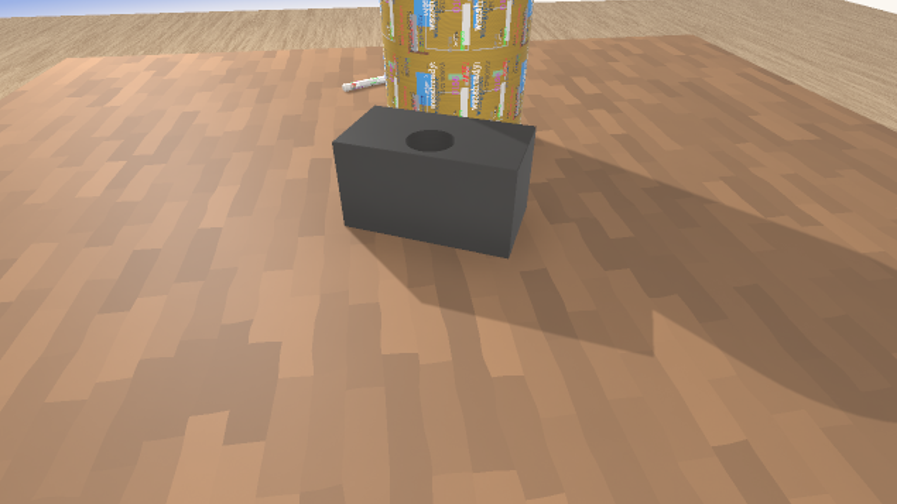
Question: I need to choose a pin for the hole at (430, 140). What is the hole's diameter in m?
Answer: 0.035

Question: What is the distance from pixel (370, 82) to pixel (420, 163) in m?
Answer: 0.345

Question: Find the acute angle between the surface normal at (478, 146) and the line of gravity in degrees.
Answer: 0

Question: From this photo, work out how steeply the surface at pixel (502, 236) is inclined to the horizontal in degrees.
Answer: 90

